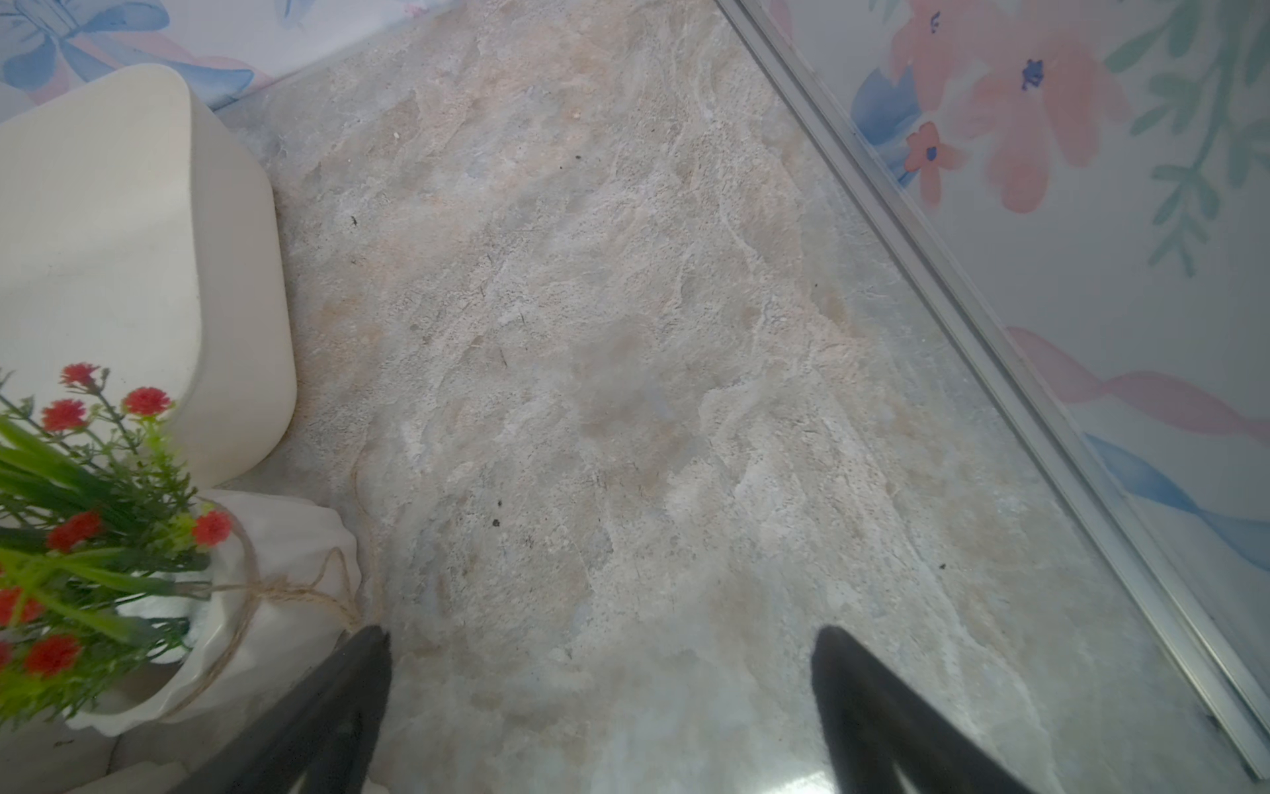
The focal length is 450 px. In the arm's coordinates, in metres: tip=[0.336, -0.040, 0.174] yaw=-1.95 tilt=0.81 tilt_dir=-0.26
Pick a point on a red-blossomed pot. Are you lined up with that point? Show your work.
Red-blossomed pot: at (297, 530)
Spot straight below the gripper: (649, 600)
Gap right in the image ≈ -0.182 m
Gap up in the image ≈ 0.032 m
Image right, in the arm's axes = (cos(yaw), sin(yaw)) = (cos(-1.95), sin(-1.95)) = (-0.370, -0.929)
Image up, in the arm's axes = (-sin(yaw), cos(yaw)) = (0.929, -0.370)
Move = gap right · image right + gap up · image up = -0.182 · (-0.370, -0.929) + 0.032 · (0.929, -0.370) = (0.097, 0.157) m
Target = tip + move = (0.336, -0.040) + (0.097, 0.157) = (0.433, 0.117) m
Length of the move = √(0.097² + 0.157²) = 0.185 m
Lined up (within 0.02 m)? 0.185 ≥ 0.02, so no
